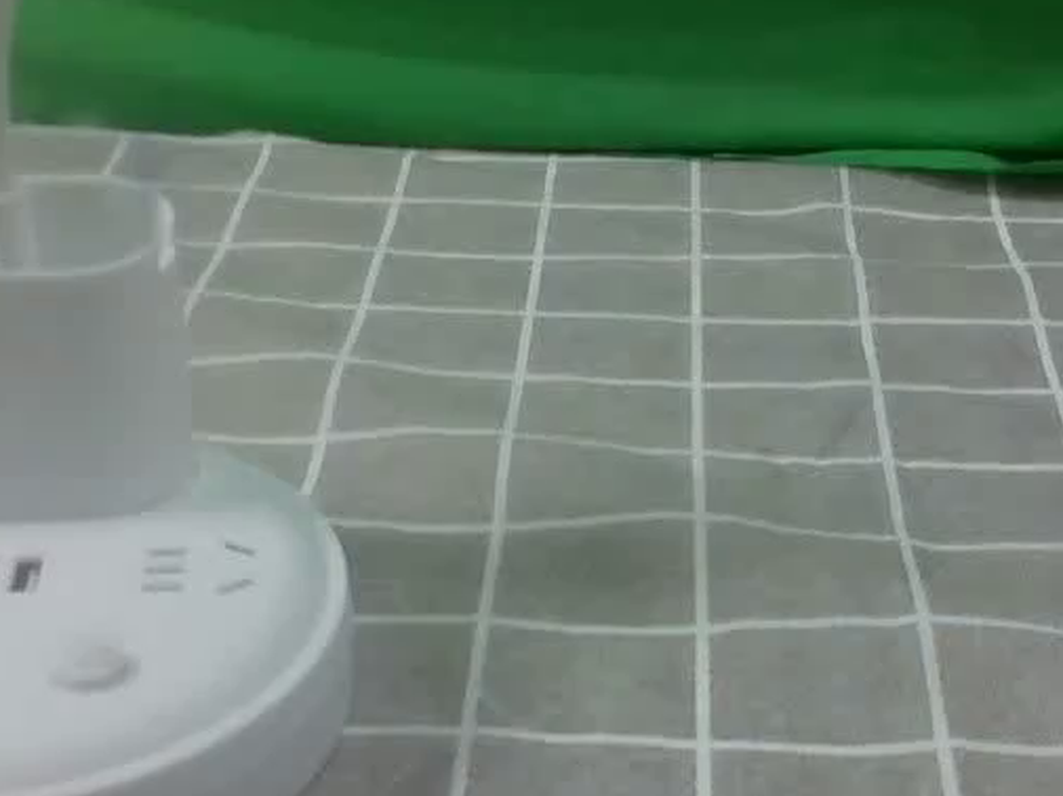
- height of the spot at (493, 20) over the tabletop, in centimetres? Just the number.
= 4
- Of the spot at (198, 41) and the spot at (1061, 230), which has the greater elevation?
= spot at (198, 41)
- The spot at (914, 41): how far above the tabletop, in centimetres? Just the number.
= 4
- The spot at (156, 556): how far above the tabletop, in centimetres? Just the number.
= 3
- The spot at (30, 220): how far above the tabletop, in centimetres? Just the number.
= 9
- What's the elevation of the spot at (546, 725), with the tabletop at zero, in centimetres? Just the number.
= 0
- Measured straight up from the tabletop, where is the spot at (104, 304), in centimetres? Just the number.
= 8
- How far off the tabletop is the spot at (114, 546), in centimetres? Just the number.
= 3
